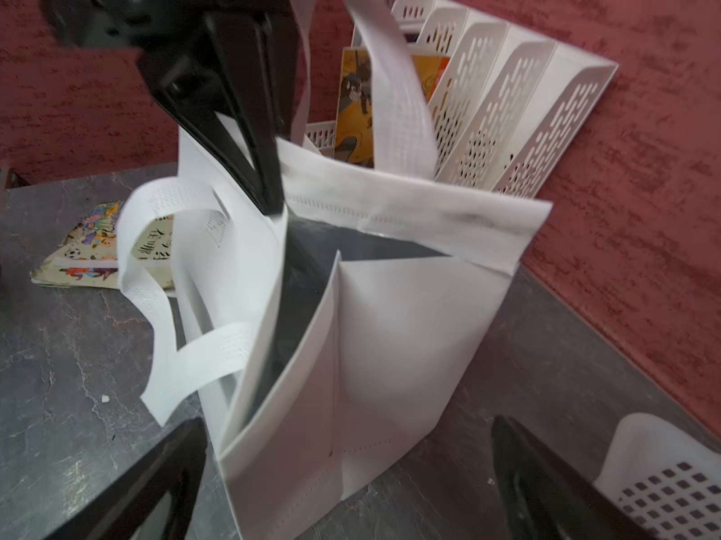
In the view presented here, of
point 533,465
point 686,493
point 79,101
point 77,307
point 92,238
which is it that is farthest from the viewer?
point 79,101

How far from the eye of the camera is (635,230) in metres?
0.419

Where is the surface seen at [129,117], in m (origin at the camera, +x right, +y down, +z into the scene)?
(-0.425, -0.261, 0.528)

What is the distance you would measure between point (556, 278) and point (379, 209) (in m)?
0.504

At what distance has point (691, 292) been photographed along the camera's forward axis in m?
0.394

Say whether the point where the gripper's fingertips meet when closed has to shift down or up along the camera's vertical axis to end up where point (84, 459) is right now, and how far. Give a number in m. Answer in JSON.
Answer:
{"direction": "down", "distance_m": 0.113}

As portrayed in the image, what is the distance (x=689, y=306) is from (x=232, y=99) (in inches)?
21.54

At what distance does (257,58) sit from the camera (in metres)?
0.122

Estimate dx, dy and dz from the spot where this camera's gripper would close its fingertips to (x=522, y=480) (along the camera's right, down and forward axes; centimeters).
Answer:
(4.7, 0.2, -1.4)

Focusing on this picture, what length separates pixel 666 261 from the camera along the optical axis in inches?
15.87

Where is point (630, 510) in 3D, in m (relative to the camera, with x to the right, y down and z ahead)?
(0.252, 0.210, 0.303)

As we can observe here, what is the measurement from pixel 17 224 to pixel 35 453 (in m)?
0.334

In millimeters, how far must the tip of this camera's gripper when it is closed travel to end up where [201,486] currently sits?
257

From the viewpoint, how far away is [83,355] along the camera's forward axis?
1.050ft

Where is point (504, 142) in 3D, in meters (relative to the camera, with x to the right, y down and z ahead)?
(0.221, -0.185, 0.483)

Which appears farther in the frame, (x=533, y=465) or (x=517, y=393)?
(x=517, y=393)

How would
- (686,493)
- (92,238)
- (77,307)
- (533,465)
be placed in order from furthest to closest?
(92,238) > (77,307) > (686,493) > (533,465)

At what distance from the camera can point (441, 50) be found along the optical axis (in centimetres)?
49.6

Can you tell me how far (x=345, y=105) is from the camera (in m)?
0.433

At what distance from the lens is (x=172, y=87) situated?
5.15 inches

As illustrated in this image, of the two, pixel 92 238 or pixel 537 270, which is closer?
pixel 92 238

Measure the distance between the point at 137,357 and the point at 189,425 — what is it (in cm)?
32.0

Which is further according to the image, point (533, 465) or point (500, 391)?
point (500, 391)

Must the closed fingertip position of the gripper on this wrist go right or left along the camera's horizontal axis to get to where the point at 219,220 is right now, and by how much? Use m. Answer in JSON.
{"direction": "left", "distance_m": 0.086}

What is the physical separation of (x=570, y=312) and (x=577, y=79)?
303mm

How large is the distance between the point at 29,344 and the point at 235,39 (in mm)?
410

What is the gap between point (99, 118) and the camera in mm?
507
